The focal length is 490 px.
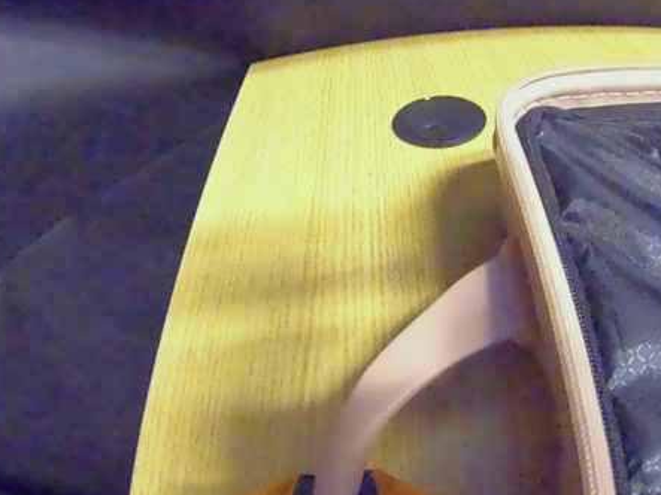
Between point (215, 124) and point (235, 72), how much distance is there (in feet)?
0.17

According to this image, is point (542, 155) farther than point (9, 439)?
No

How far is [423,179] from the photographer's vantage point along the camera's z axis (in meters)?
0.24

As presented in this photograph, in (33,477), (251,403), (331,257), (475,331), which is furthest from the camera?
(33,477)

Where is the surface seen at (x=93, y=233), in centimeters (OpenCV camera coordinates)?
(-18.8, -1.4, 34.5)

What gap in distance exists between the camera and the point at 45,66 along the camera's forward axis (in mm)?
263

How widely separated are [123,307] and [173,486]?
0.19 metres

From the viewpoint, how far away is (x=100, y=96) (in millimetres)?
301

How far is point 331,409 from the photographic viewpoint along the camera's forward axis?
17.4 centimetres

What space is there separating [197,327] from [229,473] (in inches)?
3.09

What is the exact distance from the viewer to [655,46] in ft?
0.93

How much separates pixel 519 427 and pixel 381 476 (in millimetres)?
49

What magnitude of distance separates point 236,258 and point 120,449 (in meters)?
0.18

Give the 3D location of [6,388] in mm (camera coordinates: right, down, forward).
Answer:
(-260, 124, 302)

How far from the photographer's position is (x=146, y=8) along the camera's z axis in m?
0.27

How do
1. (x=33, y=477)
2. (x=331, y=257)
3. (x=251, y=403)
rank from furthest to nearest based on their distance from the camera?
(x=33, y=477) > (x=331, y=257) > (x=251, y=403)

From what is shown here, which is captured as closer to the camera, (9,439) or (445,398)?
(445,398)

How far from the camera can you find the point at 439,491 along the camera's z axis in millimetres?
132

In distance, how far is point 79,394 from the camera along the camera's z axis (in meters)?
0.30

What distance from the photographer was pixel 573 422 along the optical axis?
97 millimetres

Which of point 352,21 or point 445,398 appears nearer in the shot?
point 445,398

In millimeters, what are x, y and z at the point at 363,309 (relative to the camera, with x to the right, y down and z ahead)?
(14, 30, 201)

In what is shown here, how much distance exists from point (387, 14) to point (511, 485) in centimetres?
32.4
